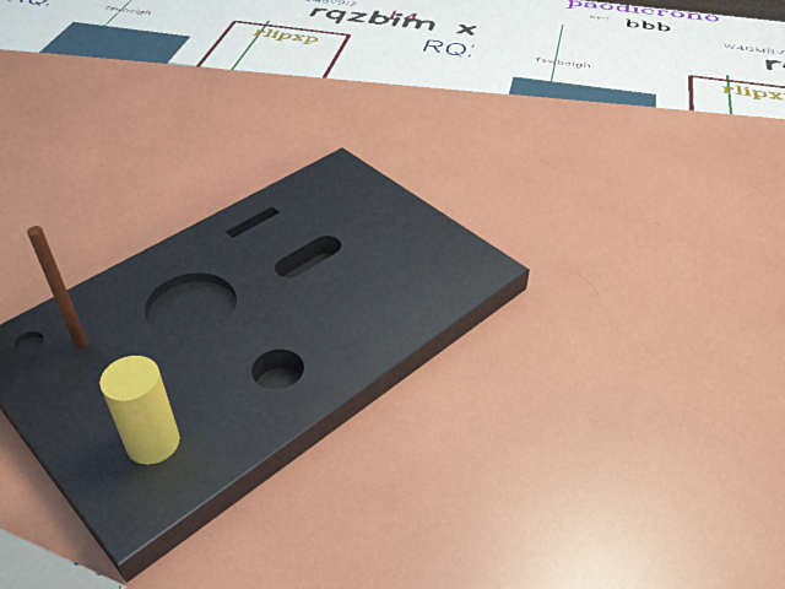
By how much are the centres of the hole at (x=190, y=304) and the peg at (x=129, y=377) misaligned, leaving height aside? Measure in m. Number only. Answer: 0.06
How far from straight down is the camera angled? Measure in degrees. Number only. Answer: 45
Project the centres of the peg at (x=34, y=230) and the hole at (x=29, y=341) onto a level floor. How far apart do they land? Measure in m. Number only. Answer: 0.02
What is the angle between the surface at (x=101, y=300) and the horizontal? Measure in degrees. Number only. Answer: 0
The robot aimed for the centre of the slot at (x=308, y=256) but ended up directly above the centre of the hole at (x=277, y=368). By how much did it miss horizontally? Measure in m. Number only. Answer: 0.06
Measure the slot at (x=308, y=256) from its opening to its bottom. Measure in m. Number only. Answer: 0.01
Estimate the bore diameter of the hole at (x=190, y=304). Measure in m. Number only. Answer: 0.04
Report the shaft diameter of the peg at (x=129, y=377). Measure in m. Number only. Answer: 0.02
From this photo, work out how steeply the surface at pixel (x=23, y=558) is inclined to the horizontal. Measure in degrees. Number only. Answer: 0
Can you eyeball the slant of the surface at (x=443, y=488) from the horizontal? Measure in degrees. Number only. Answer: 0
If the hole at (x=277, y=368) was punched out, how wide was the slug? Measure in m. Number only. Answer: 0.02
